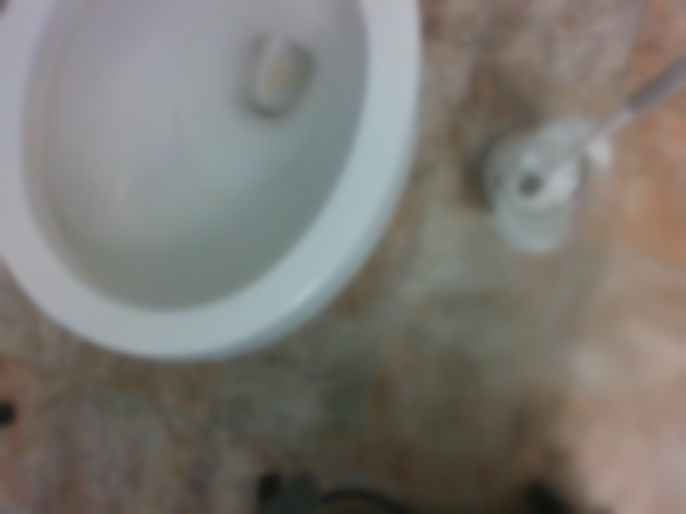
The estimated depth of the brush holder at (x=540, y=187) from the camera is 76 cm.
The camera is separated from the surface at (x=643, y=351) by 86 cm.
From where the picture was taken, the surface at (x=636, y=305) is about 86 cm away.
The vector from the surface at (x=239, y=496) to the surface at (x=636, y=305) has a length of 58 cm.
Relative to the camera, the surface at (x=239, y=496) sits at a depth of 88 cm.
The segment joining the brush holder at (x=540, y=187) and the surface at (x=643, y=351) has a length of 28 cm.
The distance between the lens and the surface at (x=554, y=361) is 86 cm.
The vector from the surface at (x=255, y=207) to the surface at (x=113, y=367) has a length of 39 cm.
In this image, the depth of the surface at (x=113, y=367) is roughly 89 cm.
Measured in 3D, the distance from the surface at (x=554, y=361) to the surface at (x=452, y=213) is 24 cm.
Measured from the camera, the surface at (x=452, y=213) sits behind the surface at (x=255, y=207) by 23 cm.
